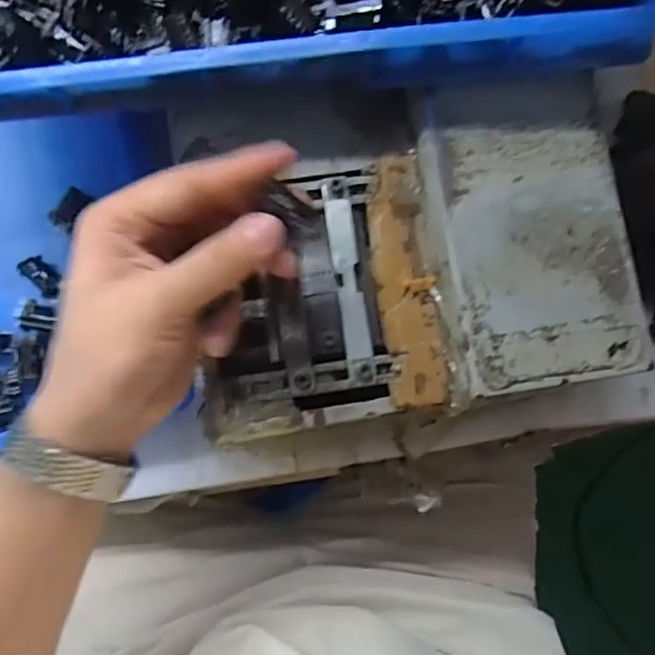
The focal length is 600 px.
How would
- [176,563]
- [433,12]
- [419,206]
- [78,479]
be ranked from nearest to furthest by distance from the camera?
[78,479], [433,12], [419,206], [176,563]

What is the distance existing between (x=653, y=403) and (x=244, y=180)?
342 millimetres

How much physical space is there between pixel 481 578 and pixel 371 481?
171 millimetres

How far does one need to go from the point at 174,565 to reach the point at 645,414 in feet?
1.22

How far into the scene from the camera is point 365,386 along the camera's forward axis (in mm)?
333

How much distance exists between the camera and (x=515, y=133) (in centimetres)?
35.0

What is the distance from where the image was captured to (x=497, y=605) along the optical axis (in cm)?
45.6

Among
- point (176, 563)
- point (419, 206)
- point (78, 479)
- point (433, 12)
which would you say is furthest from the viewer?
point (176, 563)

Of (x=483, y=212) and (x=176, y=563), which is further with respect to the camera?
(x=176, y=563)

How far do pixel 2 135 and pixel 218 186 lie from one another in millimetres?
252

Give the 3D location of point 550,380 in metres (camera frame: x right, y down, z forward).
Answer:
(0.121, 0.029, 0.331)

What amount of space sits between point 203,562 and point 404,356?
0.25 m

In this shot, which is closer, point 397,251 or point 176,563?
point 397,251

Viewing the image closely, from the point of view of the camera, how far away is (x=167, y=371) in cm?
26.1

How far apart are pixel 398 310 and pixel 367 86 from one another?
0.400ft

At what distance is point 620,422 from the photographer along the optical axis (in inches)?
17.19

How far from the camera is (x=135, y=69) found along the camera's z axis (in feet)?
0.99

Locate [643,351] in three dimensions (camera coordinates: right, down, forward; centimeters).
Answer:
(17.3, 1.3, 33.7)

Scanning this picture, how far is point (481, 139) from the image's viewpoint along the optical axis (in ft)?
1.14

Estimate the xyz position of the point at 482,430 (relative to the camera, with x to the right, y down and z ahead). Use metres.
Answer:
(0.107, 0.072, 0.420)

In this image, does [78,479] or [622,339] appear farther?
[622,339]

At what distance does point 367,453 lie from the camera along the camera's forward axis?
0.42m

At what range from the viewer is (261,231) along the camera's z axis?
26.3cm
